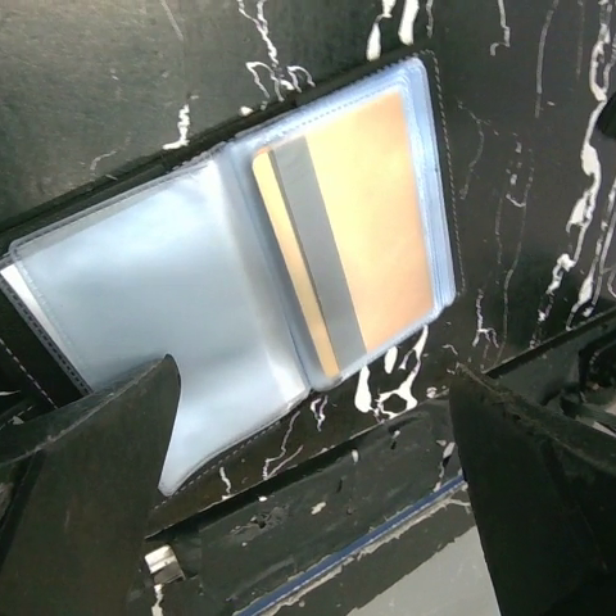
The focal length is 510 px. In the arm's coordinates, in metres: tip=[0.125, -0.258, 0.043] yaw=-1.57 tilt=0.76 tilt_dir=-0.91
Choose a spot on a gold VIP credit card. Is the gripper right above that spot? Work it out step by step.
Gold VIP credit card: pixel (339, 186)
Spot straight below the gripper: (273, 348)
Offset right in the picture ≈ 0.024 m
Offset up in the picture ≈ 0.050 m
Picture right, in the arm's axes = (cos(yaw), sin(yaw)) = (cos(-1.57), sin(-1.57)) = (0.001, -1.000)
Picture up, in the arm's axes = (-sin(yaw), cos(yaw)) = (1.000, 0.001)
Move = offset right × picture right + offset up × picture up = 0.024 × (0.001, -1.000) + 0.050 × (1.000, 0.001) = (0.050, -0.024) m
Goal = tip + move = (0.125, -0.258) + (0.050, -0.024) = (0.175, -0.282) m
Distance to move = √(0.050² + (-0.024)²) = 0.055 m
Lined up (within 0.02 m)? 0.055 ≥ 0.02, so no
